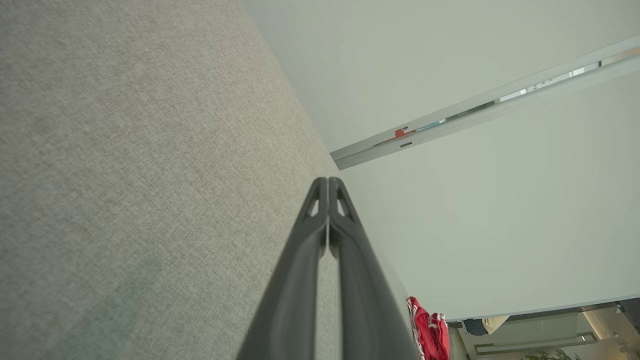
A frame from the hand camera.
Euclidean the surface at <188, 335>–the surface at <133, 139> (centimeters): 13
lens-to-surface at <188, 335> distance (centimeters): 15
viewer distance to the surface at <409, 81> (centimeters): 65
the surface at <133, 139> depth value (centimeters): 15
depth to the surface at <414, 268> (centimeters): 102
